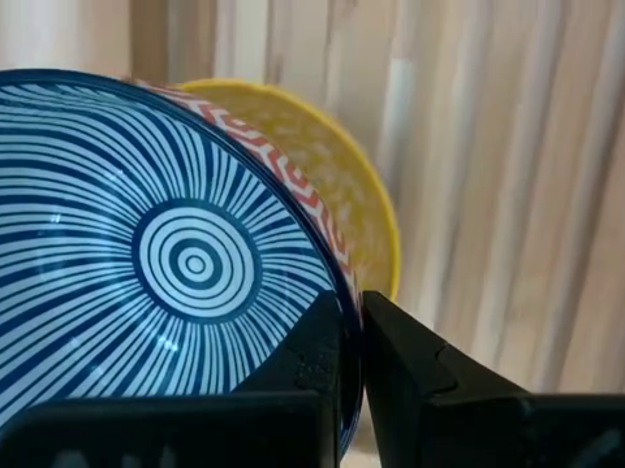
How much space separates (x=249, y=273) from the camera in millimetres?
131

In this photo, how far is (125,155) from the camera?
11.8cm

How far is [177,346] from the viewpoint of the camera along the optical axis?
0.455 ft

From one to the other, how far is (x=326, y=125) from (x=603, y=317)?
146 mm

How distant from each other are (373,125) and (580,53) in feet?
0.277

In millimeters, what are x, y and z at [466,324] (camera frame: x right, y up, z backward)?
(72, -42, -195)

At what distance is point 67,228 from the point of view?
0.422ft

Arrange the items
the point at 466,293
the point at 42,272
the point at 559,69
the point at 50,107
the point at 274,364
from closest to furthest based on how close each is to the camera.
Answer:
the point at 274,364 < the point at 50,107 < the point at 42,272 < the point at 559,69 < the point at 466,293

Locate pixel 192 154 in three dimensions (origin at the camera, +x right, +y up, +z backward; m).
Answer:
(-0.033, 0.022, -0.116)

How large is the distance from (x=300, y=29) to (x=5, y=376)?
0.564 feet

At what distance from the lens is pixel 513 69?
6.72 inches

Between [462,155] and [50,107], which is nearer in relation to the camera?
[50,107]

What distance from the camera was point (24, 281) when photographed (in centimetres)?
12.8

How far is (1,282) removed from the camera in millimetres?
126

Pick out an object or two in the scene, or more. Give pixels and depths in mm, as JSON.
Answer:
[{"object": "bowl", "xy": [152, 260], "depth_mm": 136}]

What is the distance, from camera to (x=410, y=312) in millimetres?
201

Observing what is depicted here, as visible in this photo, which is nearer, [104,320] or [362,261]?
[104,320]

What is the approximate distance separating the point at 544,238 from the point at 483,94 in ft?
0.219
